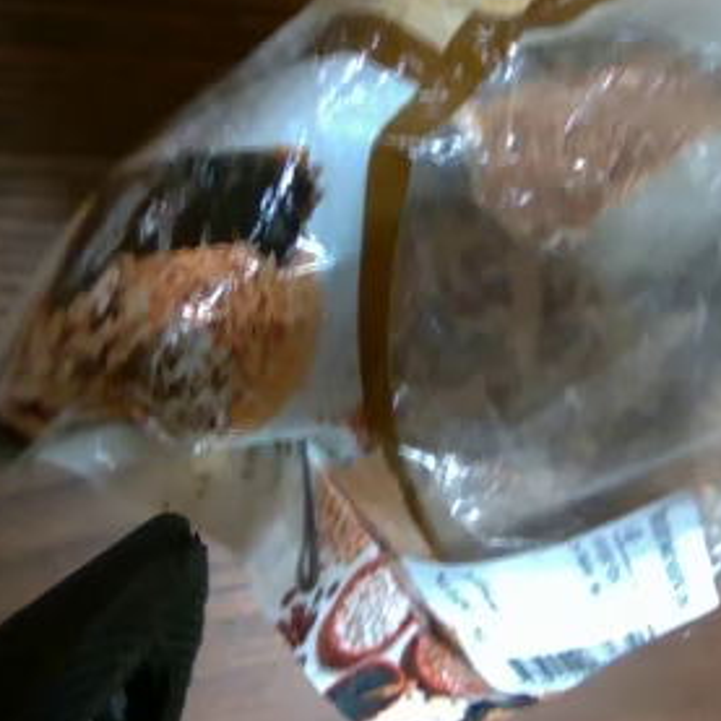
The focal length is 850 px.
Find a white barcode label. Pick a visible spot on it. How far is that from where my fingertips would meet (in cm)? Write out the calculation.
Where the fingertips would meet: at (475, 562), depth ≈ 9.5 cm
White barcode label: at (547, 610), depth ≈ 11.7 cm
Forward = object depth - fingertip depth = 11.7 - 9.5 = 2.2 cm
Right of the fingertips ≈ 1.0 cm
Down from the fingertips ≈ 1.5 cm
Distance = √(forward² + right² + down²) = √(2.2² + 1.0² + 1.5²) = 2.8 cm
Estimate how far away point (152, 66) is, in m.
0.095
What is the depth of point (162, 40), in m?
0.094
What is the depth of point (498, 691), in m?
0.136
